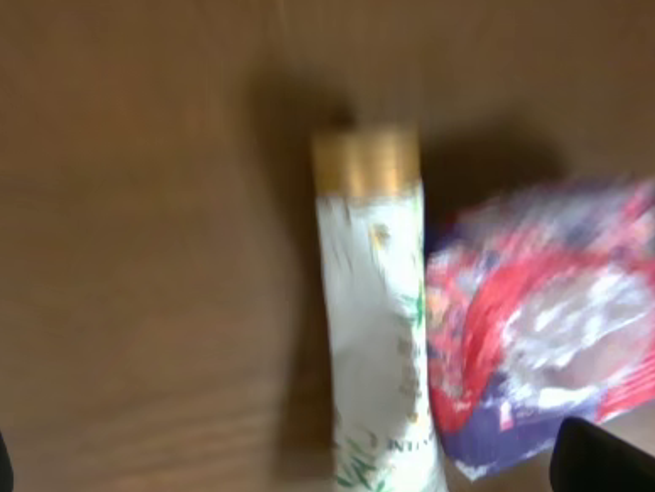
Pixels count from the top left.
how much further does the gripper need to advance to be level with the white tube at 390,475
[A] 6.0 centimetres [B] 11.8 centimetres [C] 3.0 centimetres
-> B
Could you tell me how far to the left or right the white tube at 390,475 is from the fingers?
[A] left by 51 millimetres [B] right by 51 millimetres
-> B
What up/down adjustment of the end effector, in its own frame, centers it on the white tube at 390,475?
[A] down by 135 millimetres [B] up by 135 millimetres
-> A
